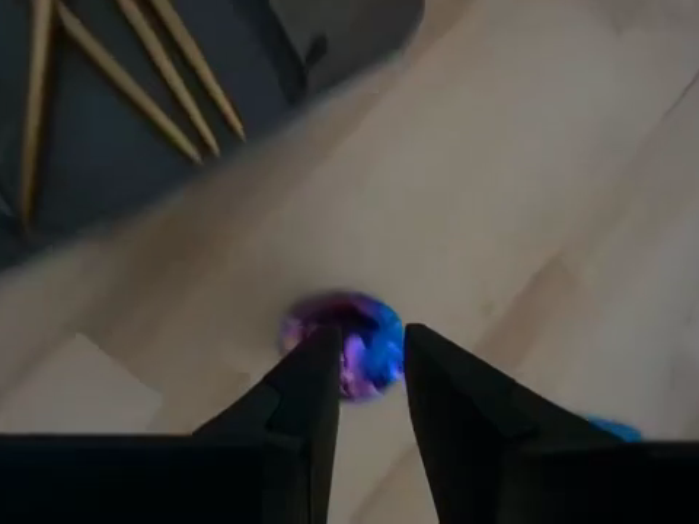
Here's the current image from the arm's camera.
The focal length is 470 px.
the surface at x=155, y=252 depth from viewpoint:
6.9 in
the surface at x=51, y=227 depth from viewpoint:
6.4 in
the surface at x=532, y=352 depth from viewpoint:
9.0 in
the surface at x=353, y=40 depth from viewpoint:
7.8 in
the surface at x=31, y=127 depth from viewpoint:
6.2 in
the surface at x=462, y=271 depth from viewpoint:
8.5 in
